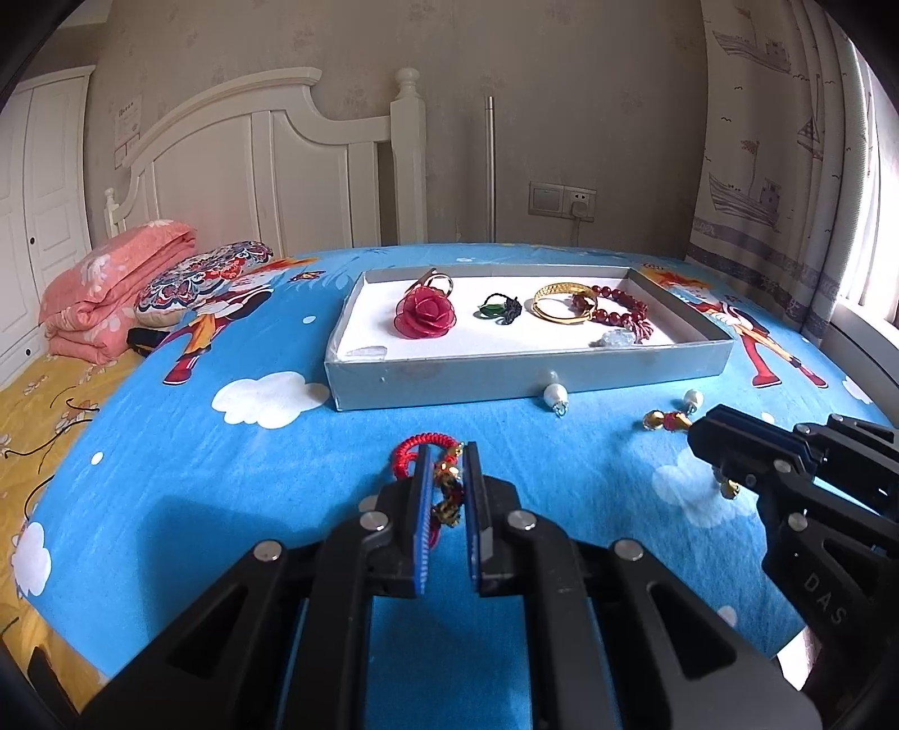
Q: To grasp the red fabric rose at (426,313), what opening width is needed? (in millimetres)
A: Looks like 44 mm.
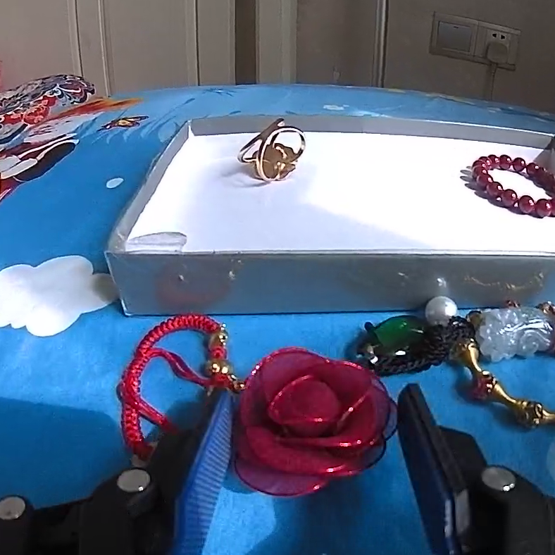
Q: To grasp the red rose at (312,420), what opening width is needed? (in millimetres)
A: Looks like 39 mm.
